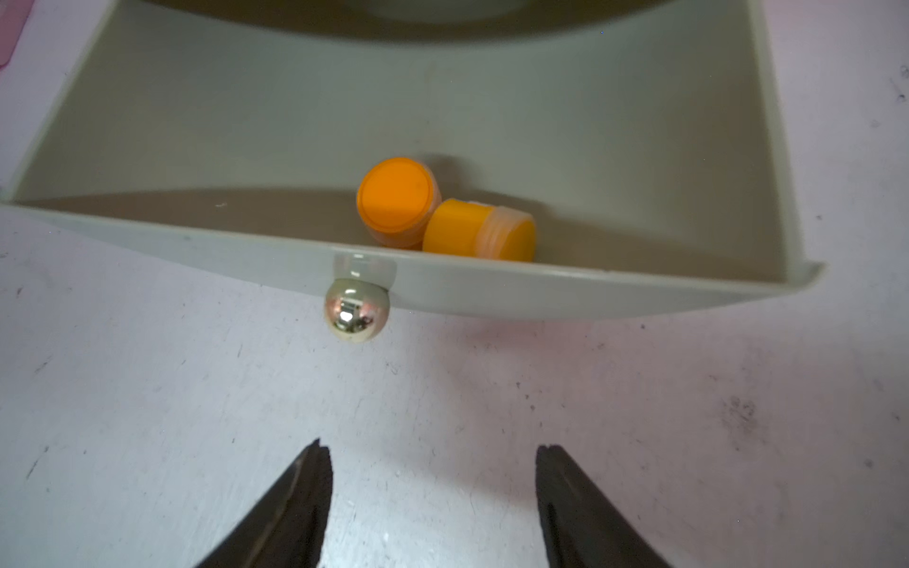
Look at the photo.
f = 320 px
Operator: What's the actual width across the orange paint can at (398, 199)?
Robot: 3.0cm
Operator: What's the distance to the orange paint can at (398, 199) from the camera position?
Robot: 12.1cm
